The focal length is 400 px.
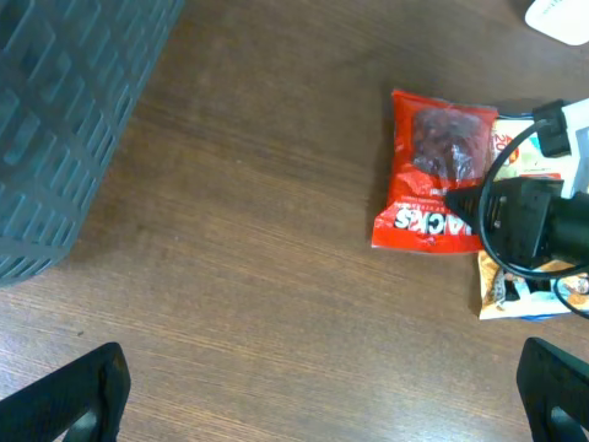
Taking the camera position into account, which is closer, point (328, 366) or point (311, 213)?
point (328, 366)

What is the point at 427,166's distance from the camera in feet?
1.235

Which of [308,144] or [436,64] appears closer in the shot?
[308,144]

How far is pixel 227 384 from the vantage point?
1.137 ft

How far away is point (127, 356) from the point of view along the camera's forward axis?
0.342 metres

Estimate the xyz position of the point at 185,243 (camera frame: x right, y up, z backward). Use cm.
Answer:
(-9.6, -2.0, -36.5)

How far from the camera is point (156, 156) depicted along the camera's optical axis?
0.378 m

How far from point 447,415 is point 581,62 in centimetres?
45.2

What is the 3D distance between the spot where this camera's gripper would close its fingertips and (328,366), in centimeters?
28.3

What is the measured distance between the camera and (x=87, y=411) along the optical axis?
0.084 meters

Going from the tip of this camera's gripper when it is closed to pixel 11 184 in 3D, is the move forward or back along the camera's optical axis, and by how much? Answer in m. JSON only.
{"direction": "forward", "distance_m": 0.114}

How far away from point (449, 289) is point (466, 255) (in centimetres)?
4.0

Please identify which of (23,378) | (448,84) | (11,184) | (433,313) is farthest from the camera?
(448,84)

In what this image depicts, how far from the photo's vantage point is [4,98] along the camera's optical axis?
180 millimetres

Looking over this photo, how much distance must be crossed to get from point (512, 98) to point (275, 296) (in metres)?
0.352

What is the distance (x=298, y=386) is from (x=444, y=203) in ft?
0.703

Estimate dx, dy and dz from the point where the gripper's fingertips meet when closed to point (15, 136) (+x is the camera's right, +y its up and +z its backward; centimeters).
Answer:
(-13.8, 7.4, -10.2)

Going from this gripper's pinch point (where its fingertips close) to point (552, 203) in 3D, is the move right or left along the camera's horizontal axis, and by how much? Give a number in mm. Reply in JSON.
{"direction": "right", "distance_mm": 192}

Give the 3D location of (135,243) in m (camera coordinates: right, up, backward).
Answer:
(-0.138, -0.020, -0.360)

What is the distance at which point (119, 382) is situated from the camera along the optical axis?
0.315 ft

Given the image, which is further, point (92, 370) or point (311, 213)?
point (311, 213)

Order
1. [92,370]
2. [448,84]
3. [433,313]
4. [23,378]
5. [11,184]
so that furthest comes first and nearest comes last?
[448,84]
[433,313]
[23,378]
[11,184]
[92,370]

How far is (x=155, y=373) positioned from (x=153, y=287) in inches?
2.81

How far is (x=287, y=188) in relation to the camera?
0.388 metres

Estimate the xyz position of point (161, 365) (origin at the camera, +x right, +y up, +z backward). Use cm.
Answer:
(-11.1, -12.1, -34.3)

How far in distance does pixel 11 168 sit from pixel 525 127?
43.5 centimetres

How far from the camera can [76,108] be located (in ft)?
0.795
